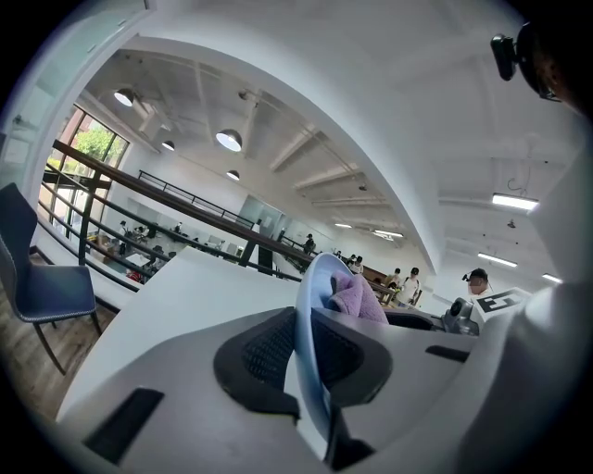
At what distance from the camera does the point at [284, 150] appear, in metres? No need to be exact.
4.7 metres
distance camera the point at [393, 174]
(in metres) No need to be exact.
1.7 metres
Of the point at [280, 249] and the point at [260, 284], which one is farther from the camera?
the point at [280, 249]
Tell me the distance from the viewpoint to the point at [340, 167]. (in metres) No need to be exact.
4.3 metres
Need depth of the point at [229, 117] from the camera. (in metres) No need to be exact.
3.4 metres
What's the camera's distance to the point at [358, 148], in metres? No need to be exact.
1.3 metres
